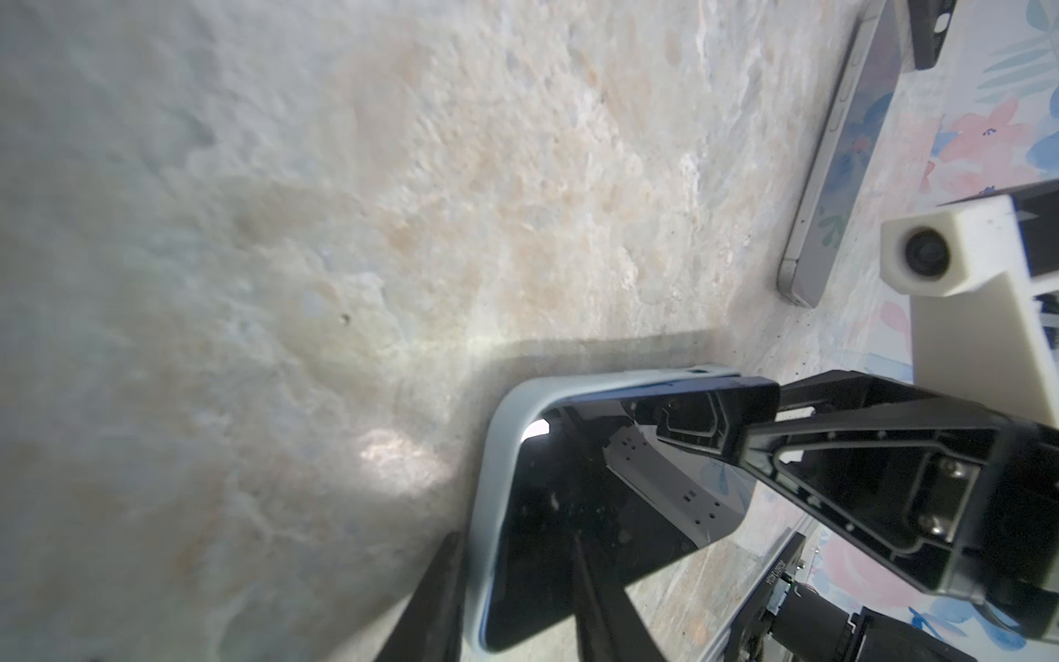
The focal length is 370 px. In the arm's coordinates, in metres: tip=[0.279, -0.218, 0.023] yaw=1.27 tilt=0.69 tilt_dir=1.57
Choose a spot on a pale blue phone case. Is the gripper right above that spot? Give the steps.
Pale blue phone case: pixel (487, 487)
Going straight down, the gripper lands at: (515, 553)
Gap right in the image ≈ -0.004 m
Gap up in the image ≈ 0.017 m
Image right, in the arm's axes = (cos(yaw), sin(yaw)) = (cos(1.27), sin(1.27)) = (0.296, 0.955)
Image up, in the arm's axes = (-sin(yaw), cos(yaw)) = (-0.955, 0.296)
Move = gap right × image right + gap up × image up = -0.004 × (0.296, 0.955) + 0.017 × (-0.955, 0.296) = (-0.017, 0.001) m
New position = tip + move = (0.279, -0.218) + (-0.017, 0.001) = (0.262, -0.217) m
Length of the move = √((-0.017)² + 0.001²) = 0.017 m
Lined up (within 0.02 m)? 0.017 < 0.02, so yes
